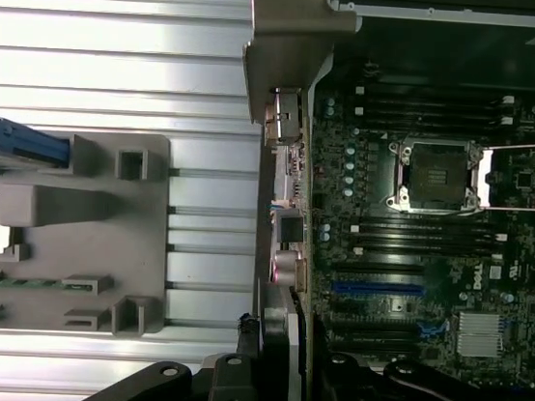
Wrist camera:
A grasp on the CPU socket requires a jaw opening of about 8.2 cm.
